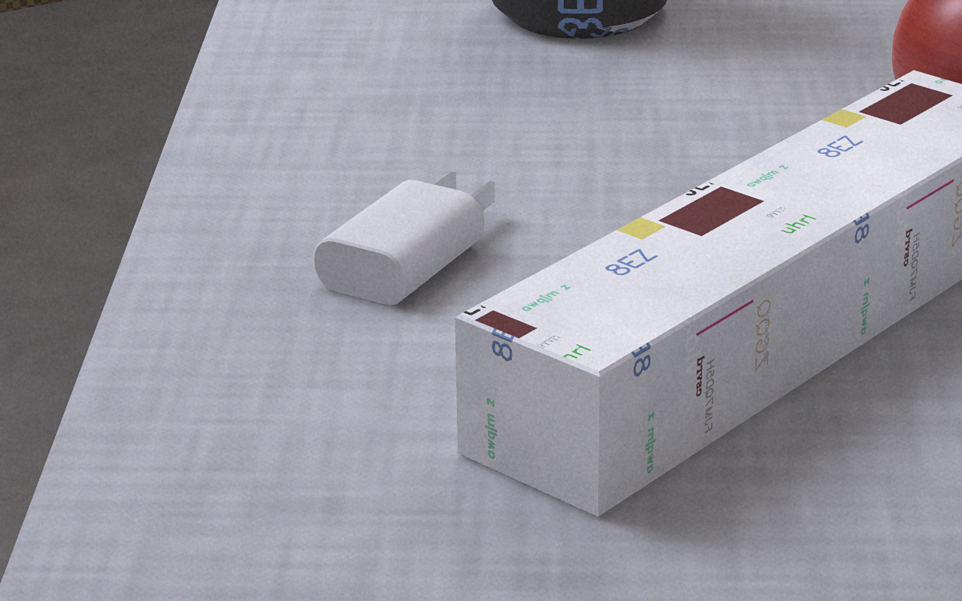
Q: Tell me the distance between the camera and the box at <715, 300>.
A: Maybe 0.584 meters.
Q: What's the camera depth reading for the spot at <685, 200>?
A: I'd estimate 0.632 meters.
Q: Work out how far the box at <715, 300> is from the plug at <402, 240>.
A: Around 0.112 meters, point to point.
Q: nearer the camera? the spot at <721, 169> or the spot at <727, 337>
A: The spot at <727, 337> is closer to the camera.
